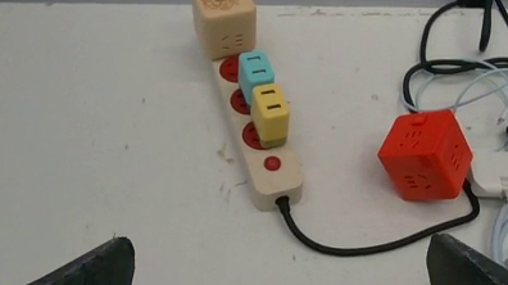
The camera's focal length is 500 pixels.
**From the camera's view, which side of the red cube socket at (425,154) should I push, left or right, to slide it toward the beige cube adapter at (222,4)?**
right

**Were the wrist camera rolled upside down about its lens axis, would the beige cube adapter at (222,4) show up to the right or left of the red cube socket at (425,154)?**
right

